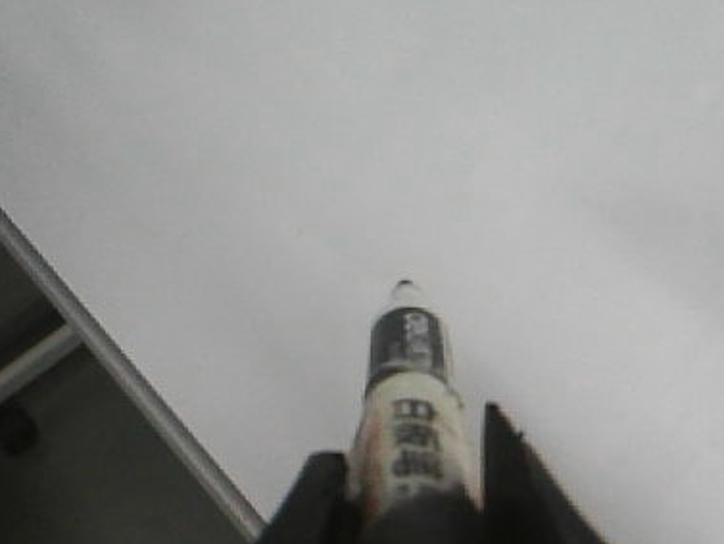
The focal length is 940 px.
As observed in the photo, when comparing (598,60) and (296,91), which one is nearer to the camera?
(598,60)

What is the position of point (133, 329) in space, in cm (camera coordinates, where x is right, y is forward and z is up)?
(-11.4, 48.0, -2.9)

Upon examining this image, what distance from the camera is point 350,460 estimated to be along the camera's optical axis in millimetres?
114

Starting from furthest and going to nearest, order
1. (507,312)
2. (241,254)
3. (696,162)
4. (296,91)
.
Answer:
(241,254) → (296,91) → (507,312) → (696,162)

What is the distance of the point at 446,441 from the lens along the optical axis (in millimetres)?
114

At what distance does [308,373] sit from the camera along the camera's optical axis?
1.284 ft

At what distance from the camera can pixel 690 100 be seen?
248mm

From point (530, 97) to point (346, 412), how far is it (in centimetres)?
15.5

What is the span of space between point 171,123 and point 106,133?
54 mm

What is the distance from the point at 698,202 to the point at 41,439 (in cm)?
115.0

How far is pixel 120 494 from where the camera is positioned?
3.956 feet

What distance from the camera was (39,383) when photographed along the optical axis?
4.179 ft

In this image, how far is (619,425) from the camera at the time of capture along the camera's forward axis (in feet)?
0.937

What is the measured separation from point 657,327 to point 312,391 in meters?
0.165

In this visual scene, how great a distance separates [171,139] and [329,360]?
0.126 metres

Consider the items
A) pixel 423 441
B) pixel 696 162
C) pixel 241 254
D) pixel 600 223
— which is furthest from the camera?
pixel 241 254

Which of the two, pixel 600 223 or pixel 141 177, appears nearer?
pixel 600 223

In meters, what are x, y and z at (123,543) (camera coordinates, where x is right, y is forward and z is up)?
(-0.288, 1.174, -0.329)

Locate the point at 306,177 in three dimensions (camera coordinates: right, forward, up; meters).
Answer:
(-0.022, 0.368, 0.037)

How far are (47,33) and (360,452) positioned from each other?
417 millimetres

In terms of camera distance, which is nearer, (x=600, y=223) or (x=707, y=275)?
(x=707, y=275)

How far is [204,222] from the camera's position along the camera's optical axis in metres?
0.421

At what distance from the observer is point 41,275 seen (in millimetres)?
528
